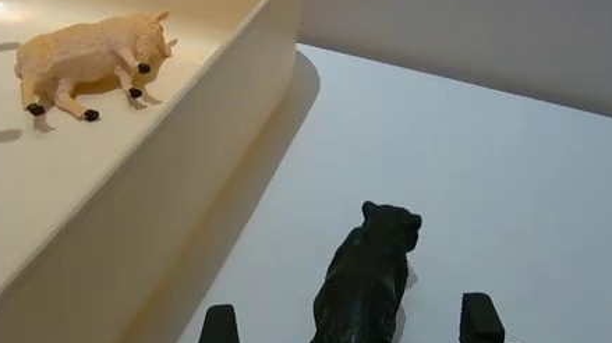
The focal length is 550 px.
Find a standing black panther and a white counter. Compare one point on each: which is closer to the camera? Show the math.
Standing black panther: pixel (361, 306), depth ≈ 15.9 cm
White counter: pixel (588, 201), depth ≈ 26.9 cm
Comparison: 15.9 < 26.9
Closer: standing black panther
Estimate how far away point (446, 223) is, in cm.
25.3
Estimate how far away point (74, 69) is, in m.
0.284
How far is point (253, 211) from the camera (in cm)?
24.8
